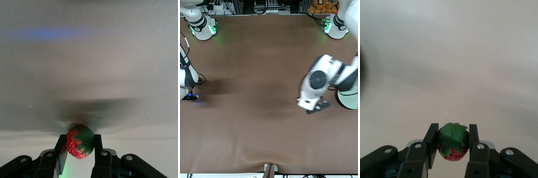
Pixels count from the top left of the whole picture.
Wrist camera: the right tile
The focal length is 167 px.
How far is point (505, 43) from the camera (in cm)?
29.7
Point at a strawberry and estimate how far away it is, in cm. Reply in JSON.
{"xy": [452, 140], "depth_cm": 13.1}
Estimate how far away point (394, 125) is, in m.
0.362
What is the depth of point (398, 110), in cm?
35.3
